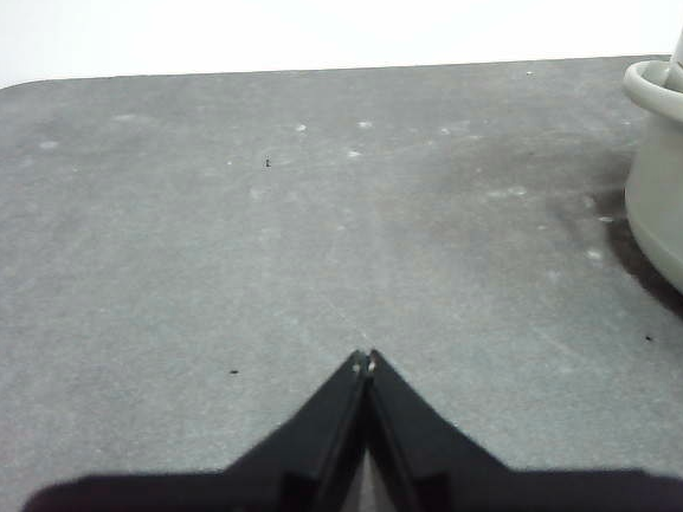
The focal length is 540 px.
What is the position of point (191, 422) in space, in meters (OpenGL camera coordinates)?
(-0.069, -0.077, -0.252)

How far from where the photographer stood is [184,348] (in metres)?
0.292

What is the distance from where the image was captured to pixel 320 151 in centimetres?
49.2

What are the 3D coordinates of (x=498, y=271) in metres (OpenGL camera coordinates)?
(0.100, -0.010, -0.336)

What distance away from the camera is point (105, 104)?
2.020 ft

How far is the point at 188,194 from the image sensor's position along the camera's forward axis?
1.419 feet

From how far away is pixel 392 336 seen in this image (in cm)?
29.3

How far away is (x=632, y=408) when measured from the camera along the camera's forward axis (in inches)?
9.70

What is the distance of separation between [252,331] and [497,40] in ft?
1.903

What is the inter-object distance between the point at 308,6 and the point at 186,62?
169 mm

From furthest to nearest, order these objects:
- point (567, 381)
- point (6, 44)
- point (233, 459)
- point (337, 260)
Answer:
1. point (6, 44)
2. point (337, 260)
3. point (567, 381)
4. point (233, 459)

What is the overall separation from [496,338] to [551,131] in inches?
11.87

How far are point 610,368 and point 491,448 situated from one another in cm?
8.3

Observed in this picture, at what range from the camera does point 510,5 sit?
681 millimetres

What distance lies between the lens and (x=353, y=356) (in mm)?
129

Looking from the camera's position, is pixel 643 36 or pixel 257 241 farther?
pixel 643 36

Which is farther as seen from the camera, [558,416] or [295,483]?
[558,416]

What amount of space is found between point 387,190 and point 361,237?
7.1cm

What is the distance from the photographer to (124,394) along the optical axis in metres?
0.268

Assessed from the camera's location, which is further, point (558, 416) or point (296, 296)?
point (296, 296)

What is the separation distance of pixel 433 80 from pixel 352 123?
16.4cm

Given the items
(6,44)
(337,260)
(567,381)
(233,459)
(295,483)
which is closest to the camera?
(295,483)

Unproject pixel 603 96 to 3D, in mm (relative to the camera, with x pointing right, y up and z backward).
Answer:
(288, 176, -585)
